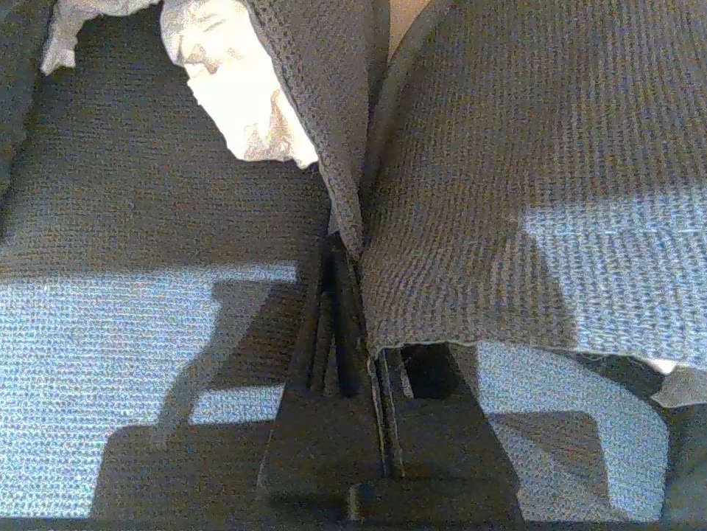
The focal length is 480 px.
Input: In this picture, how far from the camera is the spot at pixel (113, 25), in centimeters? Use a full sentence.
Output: In this image, the depth of the spot at pixel (113, 25) is roughly 13.4 centimeters.
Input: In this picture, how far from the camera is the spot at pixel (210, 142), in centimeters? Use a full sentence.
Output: In this image, the depth of the spot at pixel (210, 142) is roughly 13.7 centimeters.
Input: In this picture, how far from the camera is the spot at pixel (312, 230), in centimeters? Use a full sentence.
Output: In this image, the depth of the spot at pixel (312, 230) is roughly 13.5 centimeters.
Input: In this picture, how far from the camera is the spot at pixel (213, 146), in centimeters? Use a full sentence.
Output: In this image, the depth of the spot at pixel (213, 146) is roughly 13.7 centimeters.
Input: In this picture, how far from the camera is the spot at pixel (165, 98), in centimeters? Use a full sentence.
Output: In this image, the depth of the spot at pixel (165, 98) is roughly 13.7 centimeters.
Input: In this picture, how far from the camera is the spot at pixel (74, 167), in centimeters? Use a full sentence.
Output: In this image, the depth of the spot at pixel (74, 167) is roughly 12.5 centimeters.
